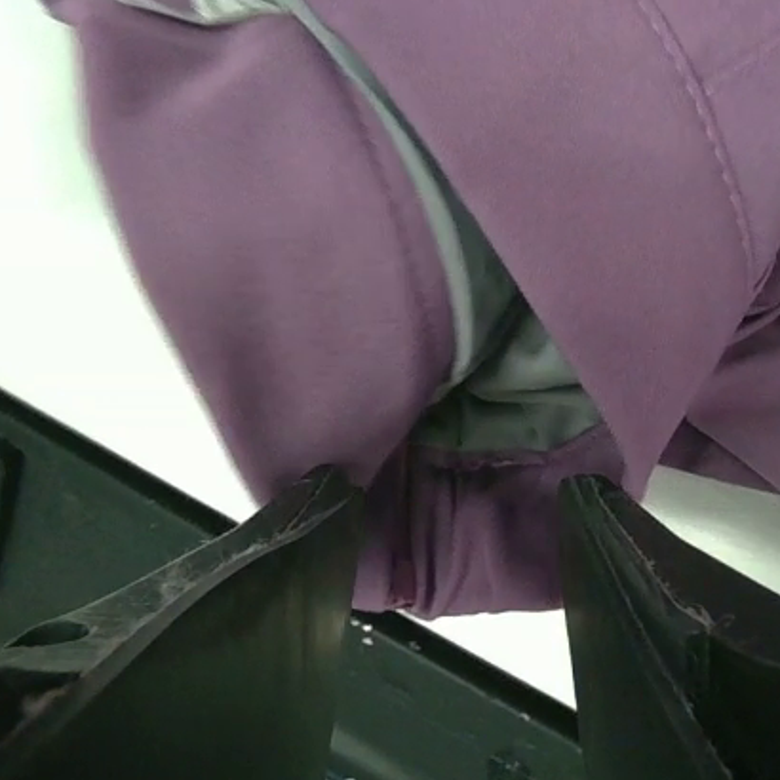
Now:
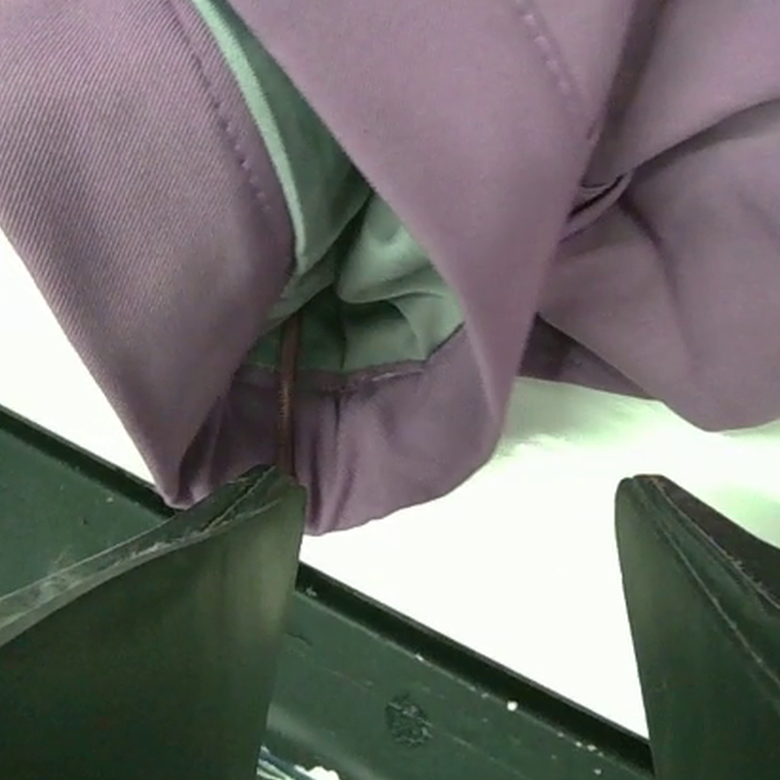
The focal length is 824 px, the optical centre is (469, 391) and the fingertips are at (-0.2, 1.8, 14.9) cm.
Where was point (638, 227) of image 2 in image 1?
out of view
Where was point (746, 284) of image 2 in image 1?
out of view
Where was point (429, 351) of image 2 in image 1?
[551, 445]
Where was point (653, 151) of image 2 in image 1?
out of view
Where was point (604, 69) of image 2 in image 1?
out of view
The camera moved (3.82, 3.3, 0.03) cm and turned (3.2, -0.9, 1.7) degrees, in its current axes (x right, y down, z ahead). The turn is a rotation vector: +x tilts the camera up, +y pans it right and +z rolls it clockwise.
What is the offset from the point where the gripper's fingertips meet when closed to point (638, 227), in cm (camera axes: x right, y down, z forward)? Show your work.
Same point in image 1: out of view, so can't triangulate
Depth by eye ≈ 18.5 cm
Right of the camera = (x - centre x) * depth / focal length = (638 - 469) * 18.5 / 824 = 3.8 cm
Down from the camera = (y - centre y) * depth / focal length = (227 - 391) * 18.5 / 824 = -3.7 cm
From the fingertips = (right, down, depth) - fingertips = (3.8, -3.7, 18.5) - (-0.2, 1.8, 14.9) = (4.0, -5.5, 3.6) cm
If I closed now, would that point be between the fingertips? no
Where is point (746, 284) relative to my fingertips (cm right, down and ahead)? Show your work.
Same point in image 1: out of view, so can't triangulate
Depth by eye ≈ 16.9 cm
Right of the camera = (x - centre x) * depth / focal length = (746 - 469) * 16.9 / 824 = 5.7 cm
Down from the camera = (y - centre y) * depth / focal length = (284 - 391) * 16.9 / 824 = -2.2 cm
From the fingertips = (right, down, depth) - fingertips = (5.7, -2.2, 16.9) - (-0.2, 1.8, 14.9) = (5.9, -4.0, 2.0) cm
If I closed now, would that point be between the fingertips? no
